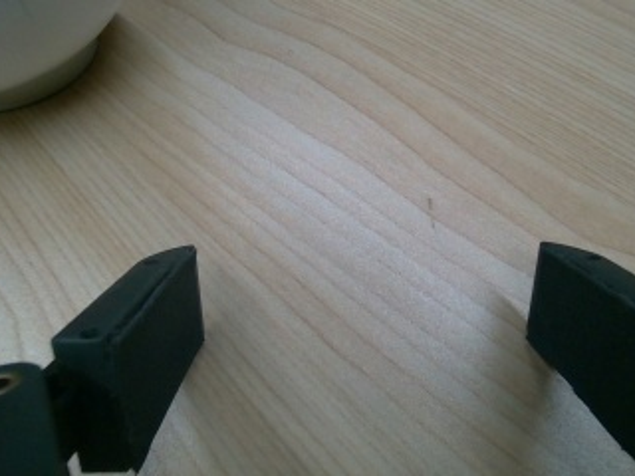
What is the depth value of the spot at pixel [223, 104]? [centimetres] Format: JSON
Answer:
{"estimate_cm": 14.0}
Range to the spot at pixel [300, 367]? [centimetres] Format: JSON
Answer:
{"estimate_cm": 9.9}
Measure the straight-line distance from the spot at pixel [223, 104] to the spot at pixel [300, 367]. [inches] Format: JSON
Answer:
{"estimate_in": 3.4}
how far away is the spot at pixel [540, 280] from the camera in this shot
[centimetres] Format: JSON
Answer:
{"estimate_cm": 8.2}
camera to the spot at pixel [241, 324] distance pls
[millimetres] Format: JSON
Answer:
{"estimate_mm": 104}
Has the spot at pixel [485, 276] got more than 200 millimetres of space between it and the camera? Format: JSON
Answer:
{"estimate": false}
